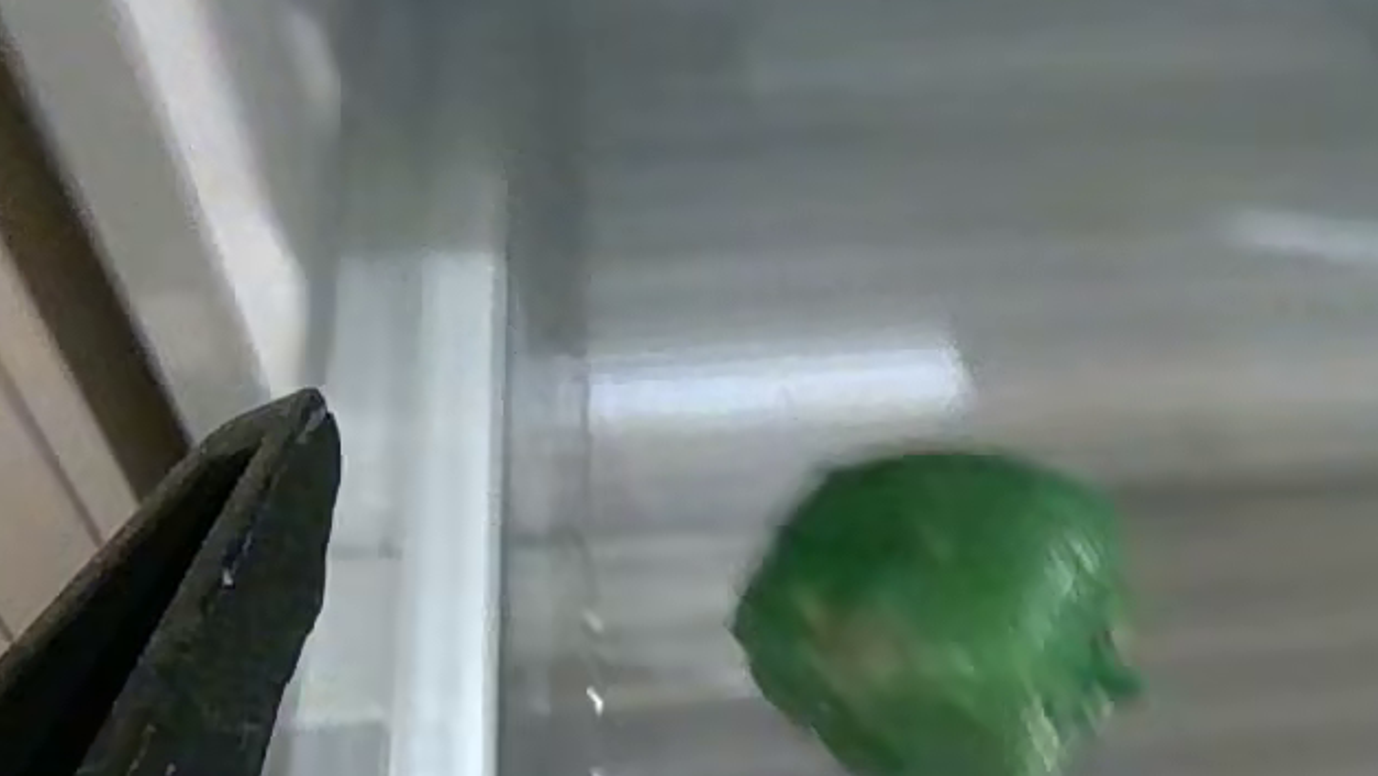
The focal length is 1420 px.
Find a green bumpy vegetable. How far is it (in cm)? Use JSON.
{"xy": [932, 596], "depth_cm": 27.2}
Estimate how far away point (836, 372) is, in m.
0.411
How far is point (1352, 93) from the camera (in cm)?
45.7
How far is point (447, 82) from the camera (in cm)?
38.8
